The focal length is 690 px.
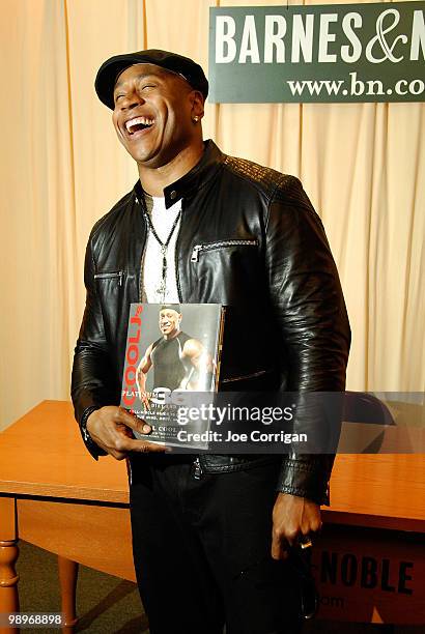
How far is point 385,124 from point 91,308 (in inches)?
75.3

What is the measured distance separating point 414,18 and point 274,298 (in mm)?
2064

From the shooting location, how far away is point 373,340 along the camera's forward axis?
293 cm

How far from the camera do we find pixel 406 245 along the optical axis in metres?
2.84

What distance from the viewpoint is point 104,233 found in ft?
4.10

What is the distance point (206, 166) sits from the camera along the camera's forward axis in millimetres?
1145

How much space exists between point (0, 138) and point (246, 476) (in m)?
2.43

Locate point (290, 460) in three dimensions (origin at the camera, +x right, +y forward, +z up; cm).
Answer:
(12, 106, -22)

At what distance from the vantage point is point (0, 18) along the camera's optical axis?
302 cm

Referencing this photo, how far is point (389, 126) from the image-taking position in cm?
278

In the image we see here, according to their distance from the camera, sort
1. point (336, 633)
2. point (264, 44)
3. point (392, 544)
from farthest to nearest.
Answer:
1. point (264, 44)
2. point (336, 633)
3. point (392, 544)

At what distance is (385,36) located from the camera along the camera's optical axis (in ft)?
8.84

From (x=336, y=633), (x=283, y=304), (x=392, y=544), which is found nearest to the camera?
(x=283, y=304)

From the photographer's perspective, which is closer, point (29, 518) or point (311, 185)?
point (29, 518)

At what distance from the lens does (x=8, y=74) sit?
302cm

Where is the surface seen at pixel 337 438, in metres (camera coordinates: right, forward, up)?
(0.20, 1.10, -0.19)

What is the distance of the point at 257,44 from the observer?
276 centimetres

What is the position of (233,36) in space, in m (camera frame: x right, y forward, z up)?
(0.08, 2.76, 1.12)

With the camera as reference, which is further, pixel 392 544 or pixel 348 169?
pixel 348 169

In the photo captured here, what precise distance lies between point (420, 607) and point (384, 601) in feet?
0.23

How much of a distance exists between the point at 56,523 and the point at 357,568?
0.64 m

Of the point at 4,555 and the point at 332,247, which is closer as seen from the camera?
the point at 4,555

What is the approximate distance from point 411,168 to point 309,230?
6.19 ft
